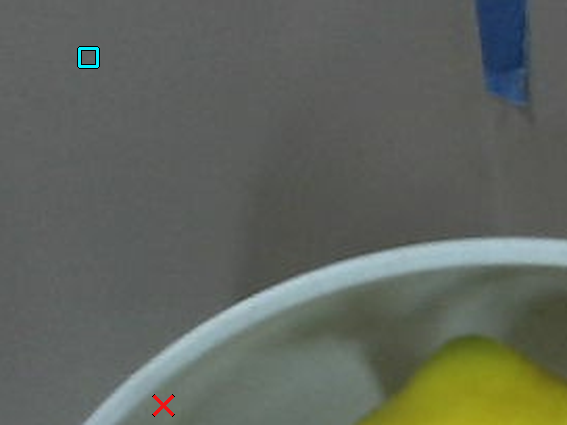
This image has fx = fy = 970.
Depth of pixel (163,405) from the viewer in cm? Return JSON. {"estimate_cm": 17.4}
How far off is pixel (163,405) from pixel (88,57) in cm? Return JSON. {"estimate_cm": 7.1}
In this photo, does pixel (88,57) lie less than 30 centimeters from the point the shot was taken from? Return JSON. {"estimate": true}
